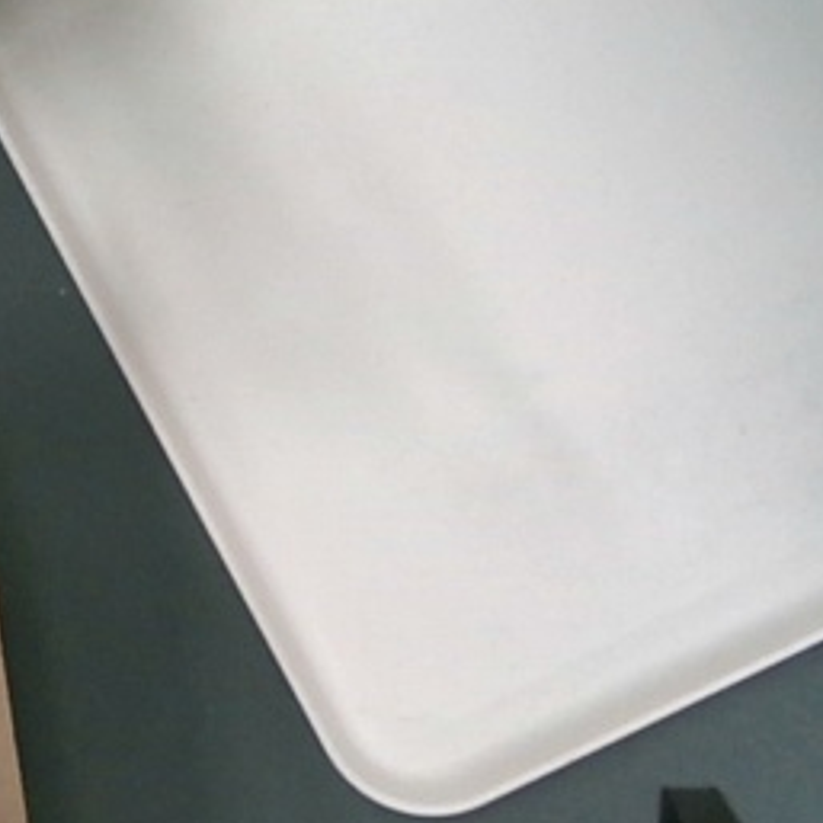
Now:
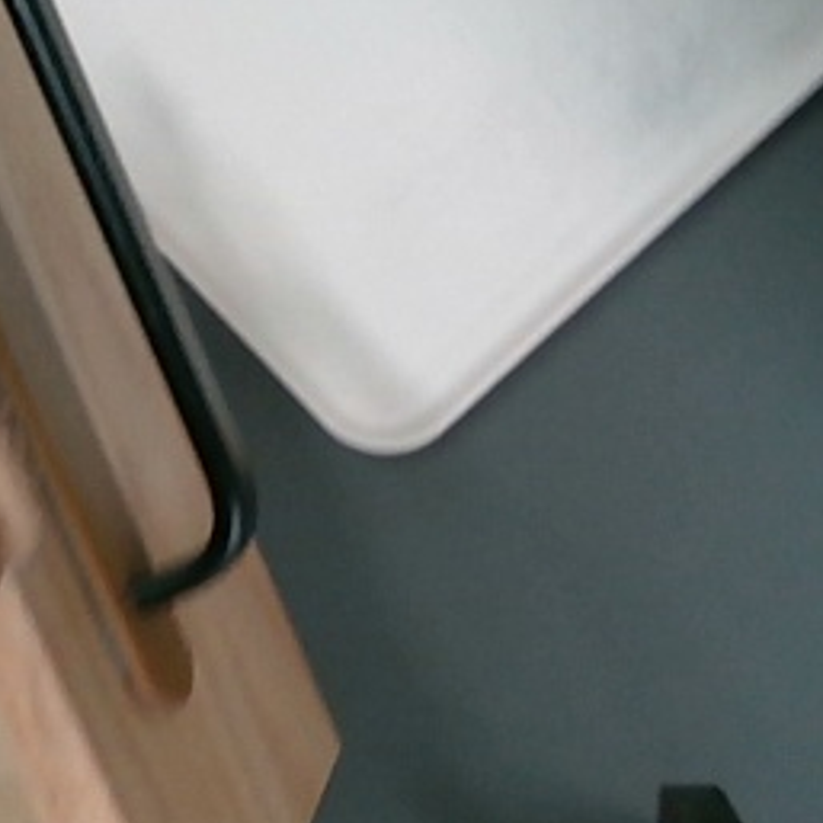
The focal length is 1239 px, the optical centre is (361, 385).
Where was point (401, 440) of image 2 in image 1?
[421, 798]
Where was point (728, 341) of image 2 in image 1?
out of view
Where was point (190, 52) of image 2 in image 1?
[284, 225]
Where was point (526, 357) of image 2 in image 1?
[611, 735]
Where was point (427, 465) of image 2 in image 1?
out of view
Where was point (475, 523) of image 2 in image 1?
out of view
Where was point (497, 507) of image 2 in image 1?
out of view
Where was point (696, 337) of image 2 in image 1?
out of view
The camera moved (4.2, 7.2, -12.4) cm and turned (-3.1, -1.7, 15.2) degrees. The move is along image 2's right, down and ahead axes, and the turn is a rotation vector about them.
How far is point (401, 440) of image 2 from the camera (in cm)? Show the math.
Match in image 1: (421, 798)
Lens distortion: small
Without the rotation = (421, 798) rotated by (3.1, 1.7, -15.2) degrees = (552, 692)
Disparity in y = 692 − 440 = 252 px
Pixels from centre = 692 − 385 = 307 px
Depth = (focal length × move down − pixels from centre × move ahead) / disparity = (1239 × 7.2 − 307 × (-12.4)) / 252 = (8920.8 − (-3806.8)) / 252 = 12727.6 / 252 = 50.5 cm
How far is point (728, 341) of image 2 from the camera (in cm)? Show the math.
Match in image 1: out of view, so can't triangulate
Depth by eye ≈ 48.3 cm
